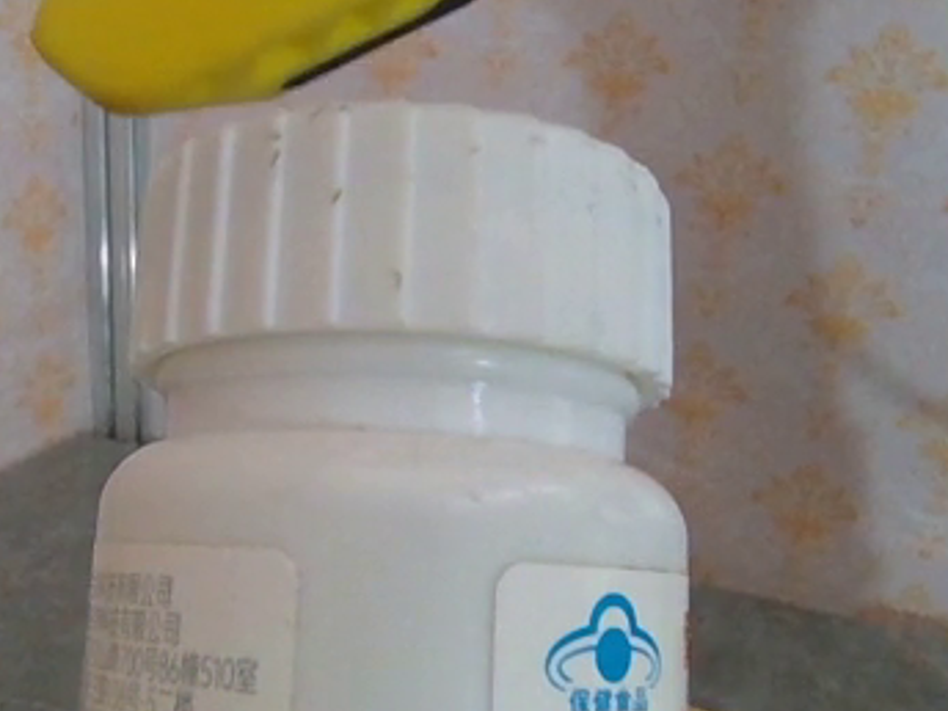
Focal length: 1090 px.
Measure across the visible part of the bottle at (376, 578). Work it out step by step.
Real size ≈ 3.9 cm
Endpoints: (95, 569), (687, 588)
Size in pixels = √((687 − 95)² + (588 − 569)²) = 592 px
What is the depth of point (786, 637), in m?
0.570
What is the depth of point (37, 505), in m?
0.676
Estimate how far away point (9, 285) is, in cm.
71.3
